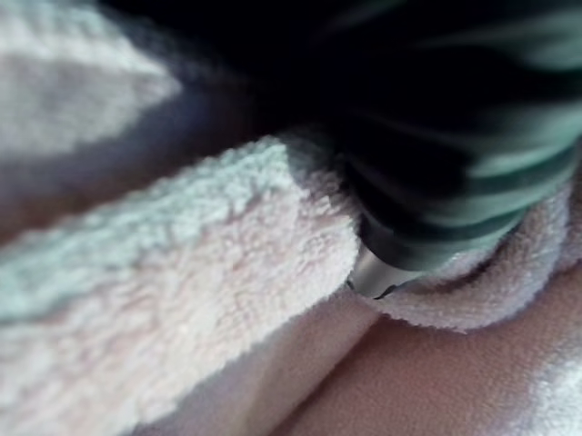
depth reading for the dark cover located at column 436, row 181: 0.065 metres.
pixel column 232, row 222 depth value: 0.066 metres.
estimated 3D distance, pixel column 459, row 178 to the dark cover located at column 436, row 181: 0.005 metres.
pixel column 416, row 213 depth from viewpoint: 0.072 metres.
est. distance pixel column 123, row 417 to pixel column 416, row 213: 0.088 metres.
